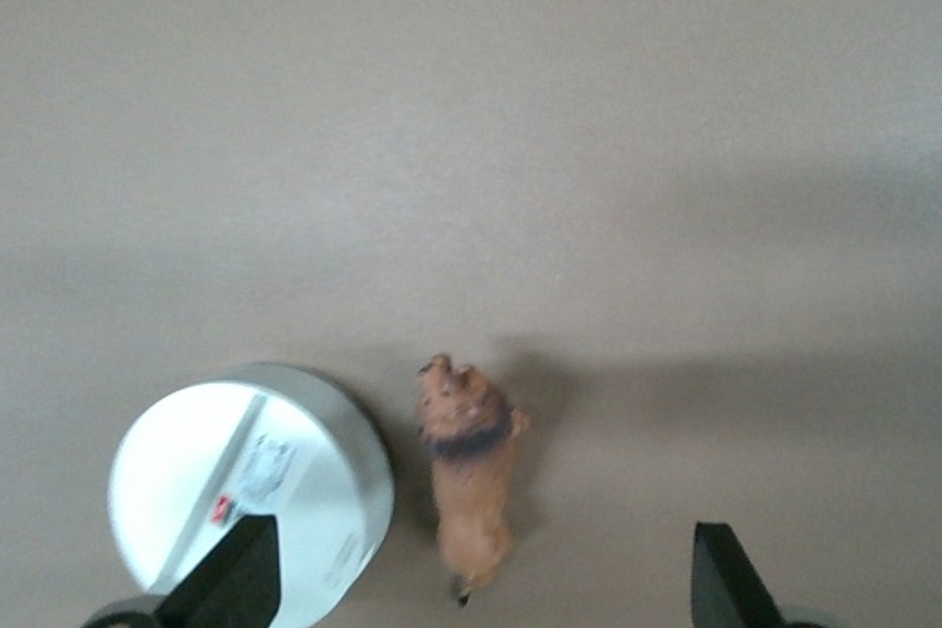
### If you want to line up with the lion statue near (x=466, y=480), is it a left or a right move?
Left, that's it.

### What is the forward (approach-axis) distance from the jaw tips to the lion statue near (x=466, y=480)?
8.5 centimetres ahead.

